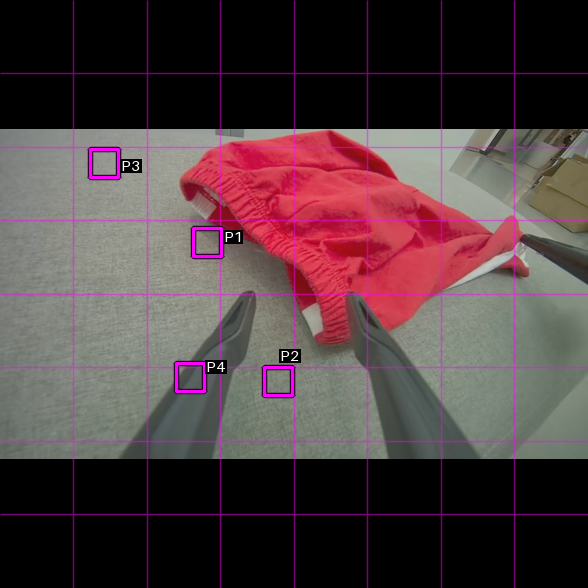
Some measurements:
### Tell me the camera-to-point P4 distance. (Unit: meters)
Point P4 sits about 0.066m away.

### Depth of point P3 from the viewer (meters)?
The depth is 0.198m.

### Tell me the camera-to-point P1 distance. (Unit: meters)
I'd say 0.164m.

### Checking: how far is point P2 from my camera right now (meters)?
Looks like 0.122m.

